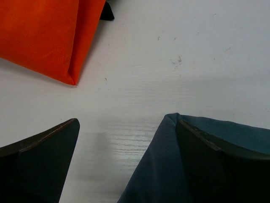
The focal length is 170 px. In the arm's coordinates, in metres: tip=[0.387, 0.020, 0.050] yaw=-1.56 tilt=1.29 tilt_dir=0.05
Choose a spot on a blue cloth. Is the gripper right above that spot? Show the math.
Blue cloth: pixel (160, 169)
Where the gripper would land: (132, 132)
Error right in the image ≈ 0.029 m
Error up in the image ≈ -0.039 m
Image right, in the arm's axes = (cos(yaw), sin(yaw)) = (cos(-1.56), sin(-1.56)) = (0.011, -1.000)
Image up, in the arm's axes = (-sin(yaw), cos(yaw)) = (1.000, 0.011)
Move = error right · image right + error up · image up = 0.029 · (0.011, -1.000) + (-0.039) · (1.000, 0.011) = (-0.039, -0.029) m
New position = tip + move = (0.387, 0.020) + (-0.039, -0.029) = (0.348, -0.009) m
Distance to move = √((-0.039)² + (-0.029)²) = 0.049 m
Lined up (within 0.02 m)? 0.049 ≥ 0.02, so no
